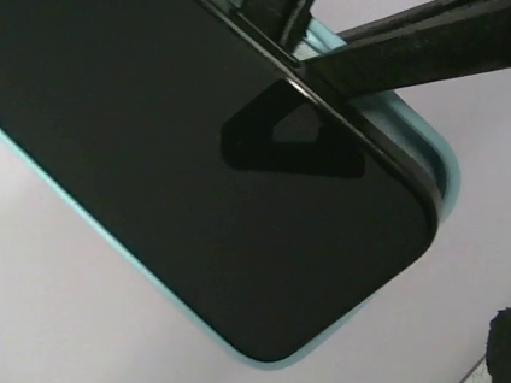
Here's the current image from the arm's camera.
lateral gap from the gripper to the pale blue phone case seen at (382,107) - Right 2.9 cm
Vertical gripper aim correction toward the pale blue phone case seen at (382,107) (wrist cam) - Up
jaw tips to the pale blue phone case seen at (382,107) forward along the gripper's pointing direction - 2.9 cm
